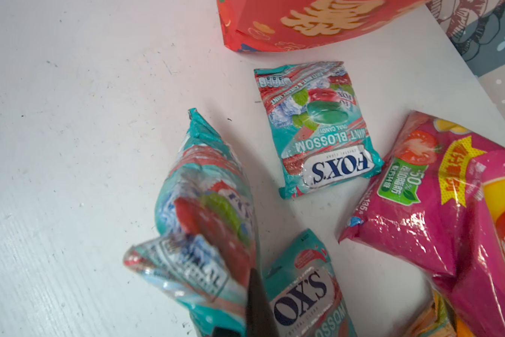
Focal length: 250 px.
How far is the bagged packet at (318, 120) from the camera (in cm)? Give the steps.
True size ≈ 14.1 cm
Edges: (307, 63), (332, 183)
Size in pixels = √((332 - 307)² + (183 - 63)²) = 123 px
Depth = focal length · true size / size in pixels = 250 · 14.1 / 123 = 28.7 cm
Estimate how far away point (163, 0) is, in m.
0.293
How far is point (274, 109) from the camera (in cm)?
27.7
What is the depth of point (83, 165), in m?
0.221
